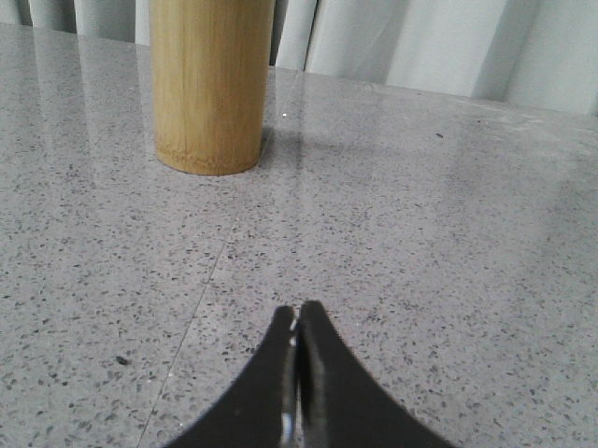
1. Report fingertip-to-bamboo holder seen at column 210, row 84 range.
About 0.219 m straight-line.
